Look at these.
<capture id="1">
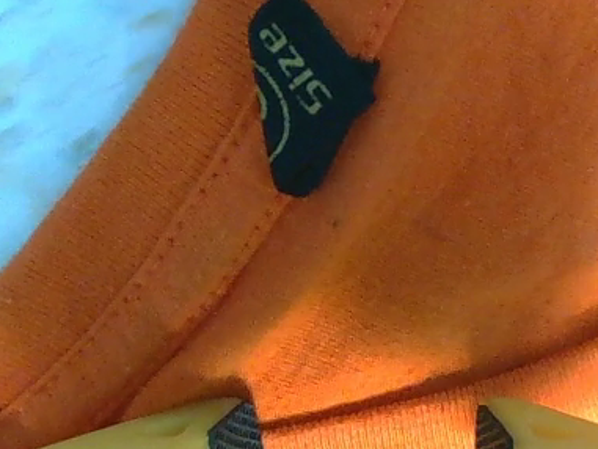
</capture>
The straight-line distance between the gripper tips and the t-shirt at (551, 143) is 5.1 cm.
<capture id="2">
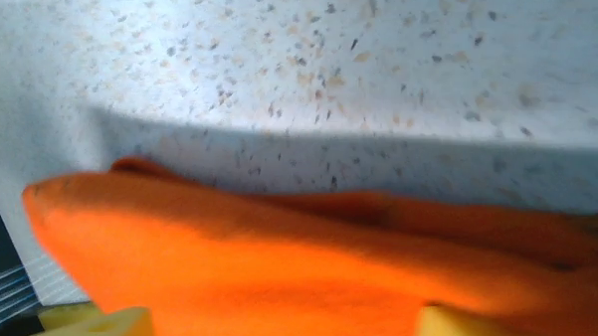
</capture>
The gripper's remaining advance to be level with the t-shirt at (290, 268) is 2.1 cm.
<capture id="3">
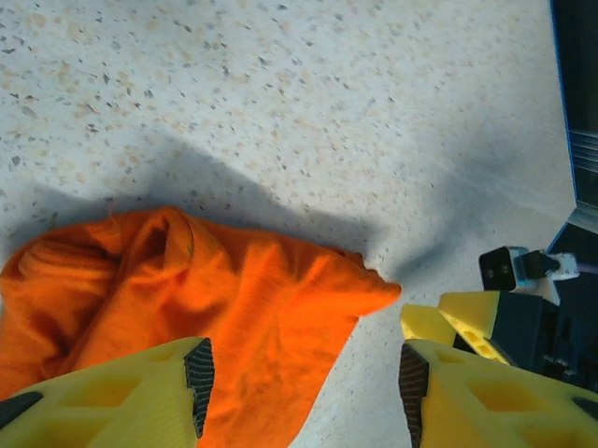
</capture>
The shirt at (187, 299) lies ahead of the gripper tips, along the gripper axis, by 6.3 cm.
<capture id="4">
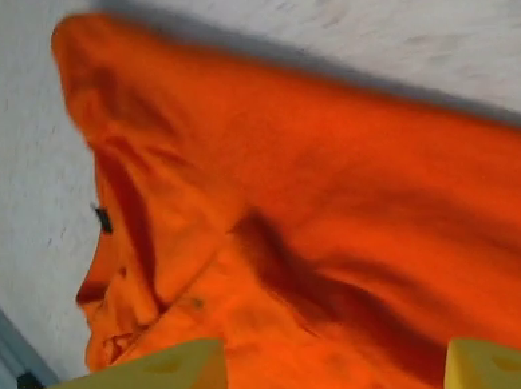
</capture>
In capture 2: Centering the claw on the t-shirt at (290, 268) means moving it 0.1 cm to the right and 0.0 cm up.
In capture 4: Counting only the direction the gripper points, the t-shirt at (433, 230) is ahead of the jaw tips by 8.3 cm.
